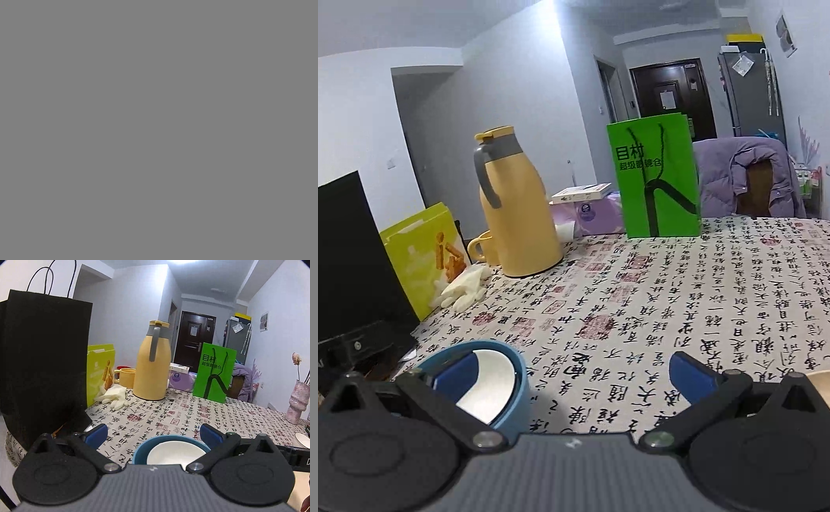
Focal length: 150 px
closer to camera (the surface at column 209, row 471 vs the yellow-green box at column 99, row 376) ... The surface at column 209, row 471.
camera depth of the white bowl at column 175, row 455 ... 0.24 meters.
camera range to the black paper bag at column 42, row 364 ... 0.23 meters.
